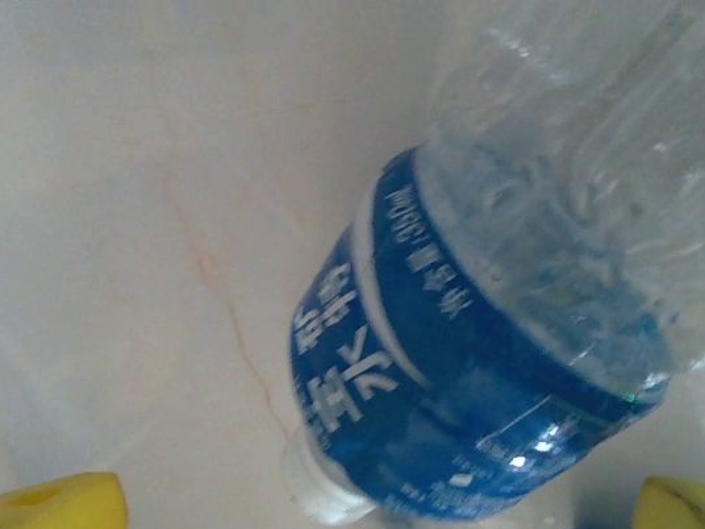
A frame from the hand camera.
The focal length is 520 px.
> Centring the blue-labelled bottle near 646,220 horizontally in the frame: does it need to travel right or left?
left
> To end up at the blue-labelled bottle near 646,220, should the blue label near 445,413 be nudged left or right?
right
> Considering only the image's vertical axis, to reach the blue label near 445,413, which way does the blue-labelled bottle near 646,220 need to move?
down
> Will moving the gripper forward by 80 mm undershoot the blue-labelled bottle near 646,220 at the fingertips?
no
